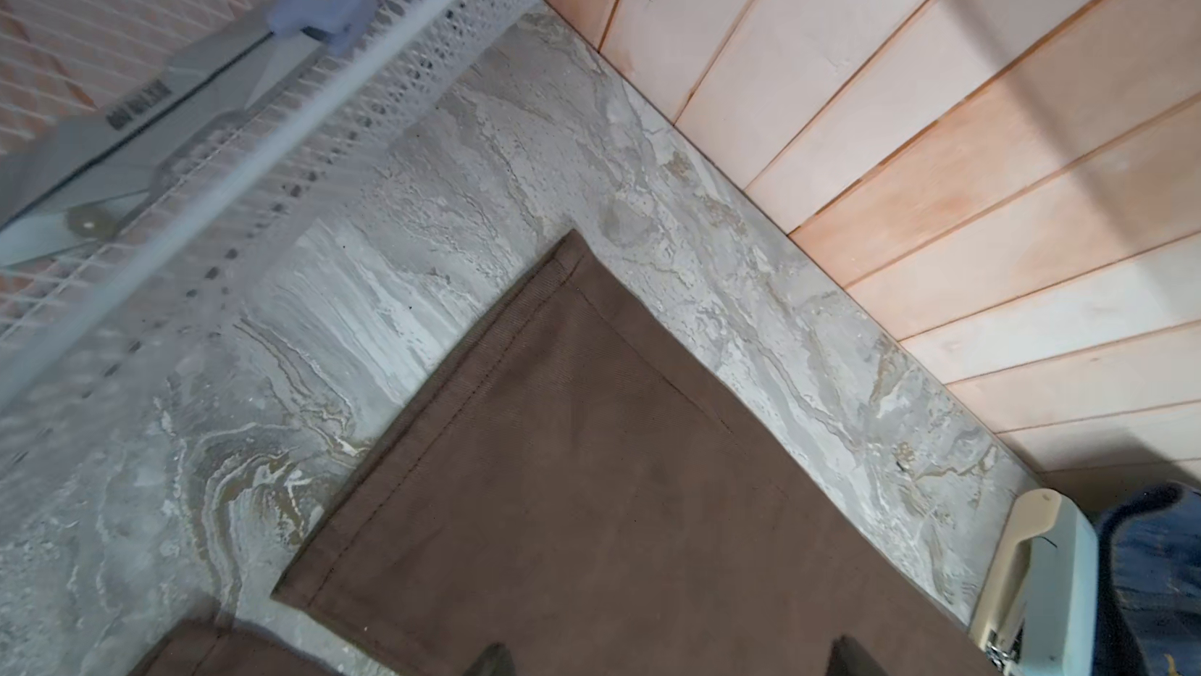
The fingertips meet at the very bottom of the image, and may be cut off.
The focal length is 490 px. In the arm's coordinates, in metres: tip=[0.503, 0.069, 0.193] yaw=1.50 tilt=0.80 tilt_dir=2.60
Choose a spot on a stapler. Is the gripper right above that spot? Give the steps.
Stapler: pixel (1034, 613)
Where the gripper would land: (518, 574)
Error right in the picture ≈ 0.364 m
Error up in the picture ≈ -0.040 m
Picture right, in the arm's axes = (cos(yaw), sin(yaw)) = (cos(1.50), sin(1.50)) = (0.071, 0.997)
Picture up, in the arm's axes = (-sin(yaw), cos(yaw)) = (-0.997, 0.071)
Move = error right × picture right + error up × picture up = 0.364 × (0.071, 0.997) + (-0.040) × (-0.997, 0.071) = (0.066, 0.360) m
Goal = tip + move = (0.503, 0.069) + (0.066, 0.360) = (0.569, 0.429) m
Length of the move = √(0.066² + 0.360²) = 0.366 m
Lined up (within 0.02 m)? 0.366 ≥ 0.02, so no
